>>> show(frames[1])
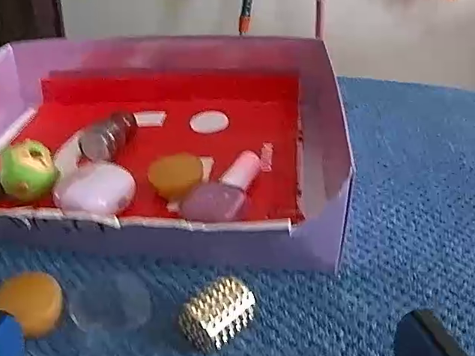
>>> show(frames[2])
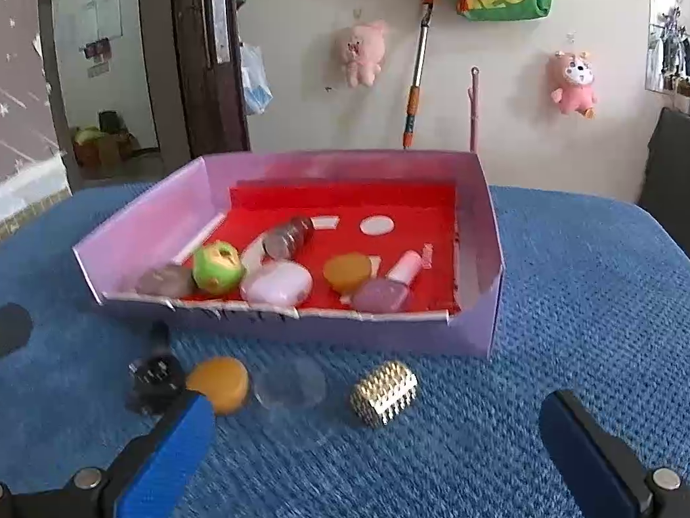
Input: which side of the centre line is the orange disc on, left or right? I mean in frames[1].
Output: Left.
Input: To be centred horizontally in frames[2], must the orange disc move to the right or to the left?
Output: Right.
